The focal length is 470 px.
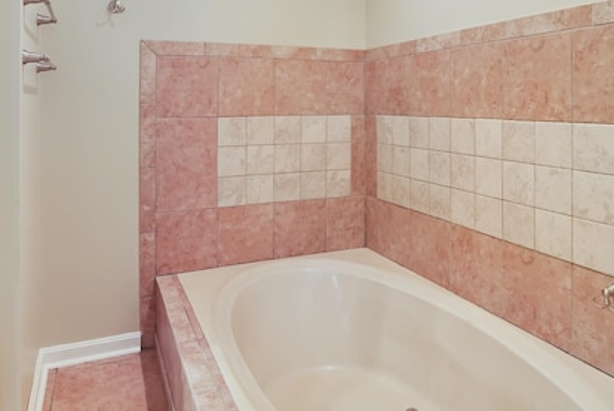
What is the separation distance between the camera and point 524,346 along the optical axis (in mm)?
1596

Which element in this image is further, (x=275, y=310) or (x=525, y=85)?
(x=275, y=310)

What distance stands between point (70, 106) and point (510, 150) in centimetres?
189

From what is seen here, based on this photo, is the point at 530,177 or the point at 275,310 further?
the point at 275,310

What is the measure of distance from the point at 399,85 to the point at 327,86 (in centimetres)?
42

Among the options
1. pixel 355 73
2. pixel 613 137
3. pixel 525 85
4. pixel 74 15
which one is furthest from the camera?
pixel 355 73

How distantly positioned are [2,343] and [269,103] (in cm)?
152

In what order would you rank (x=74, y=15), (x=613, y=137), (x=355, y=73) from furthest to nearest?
(x=355, y=73) > (x=74, y=15) > (x=613, y=137)

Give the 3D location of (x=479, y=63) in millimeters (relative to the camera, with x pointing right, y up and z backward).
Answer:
(682, 563, -1808)

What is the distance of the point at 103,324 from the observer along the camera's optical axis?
2.34 metres

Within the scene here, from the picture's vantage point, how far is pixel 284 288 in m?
2.32

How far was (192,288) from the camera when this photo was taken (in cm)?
221

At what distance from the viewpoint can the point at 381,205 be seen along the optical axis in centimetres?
256

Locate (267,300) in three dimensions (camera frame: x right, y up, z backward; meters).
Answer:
(-0.18, -0.44, -2.26)

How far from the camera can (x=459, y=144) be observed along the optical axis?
1959 millimetres

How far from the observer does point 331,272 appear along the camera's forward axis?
7.71 ft

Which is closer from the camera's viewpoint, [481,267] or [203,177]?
[481,267]

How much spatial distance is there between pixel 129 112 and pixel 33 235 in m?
0.68

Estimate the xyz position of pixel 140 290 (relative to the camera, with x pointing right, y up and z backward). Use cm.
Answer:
(-82, -41, -237)

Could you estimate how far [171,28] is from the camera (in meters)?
2.23

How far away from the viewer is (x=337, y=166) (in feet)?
8.61

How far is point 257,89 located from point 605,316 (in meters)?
1.77

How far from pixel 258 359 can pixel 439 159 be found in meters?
1.17
